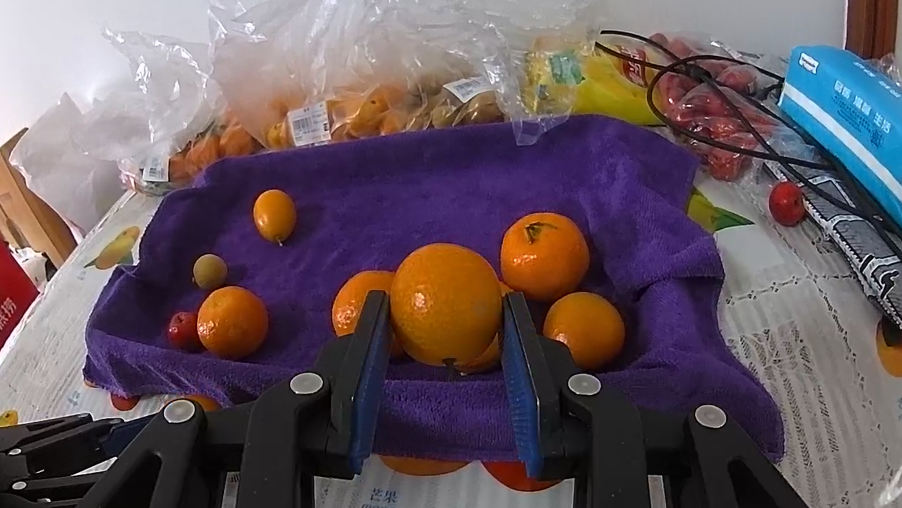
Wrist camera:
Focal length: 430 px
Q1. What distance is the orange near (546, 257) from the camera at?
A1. 18.6 cm

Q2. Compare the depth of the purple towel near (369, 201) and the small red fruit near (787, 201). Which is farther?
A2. the purple towel

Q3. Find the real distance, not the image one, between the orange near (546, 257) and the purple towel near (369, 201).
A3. 16.3 cm

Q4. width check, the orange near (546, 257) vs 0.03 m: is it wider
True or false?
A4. true

